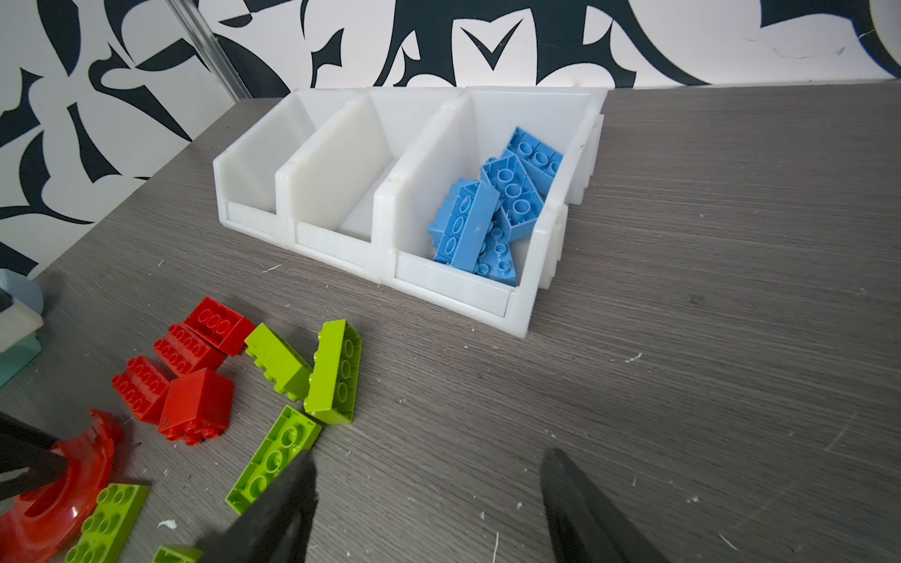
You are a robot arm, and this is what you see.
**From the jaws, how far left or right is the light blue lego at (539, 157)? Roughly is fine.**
right: 99 millimeters

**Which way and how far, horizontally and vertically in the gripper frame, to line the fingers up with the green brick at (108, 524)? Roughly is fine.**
left: 227 millimeters, down: 156 millimeters

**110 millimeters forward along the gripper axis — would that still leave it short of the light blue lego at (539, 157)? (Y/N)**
Y

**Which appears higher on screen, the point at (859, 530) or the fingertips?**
the fingertips

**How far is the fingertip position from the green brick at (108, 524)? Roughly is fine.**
284 millimeters

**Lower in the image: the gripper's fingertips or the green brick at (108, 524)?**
the green brick at (108, 524)

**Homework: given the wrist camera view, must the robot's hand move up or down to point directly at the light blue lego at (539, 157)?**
up

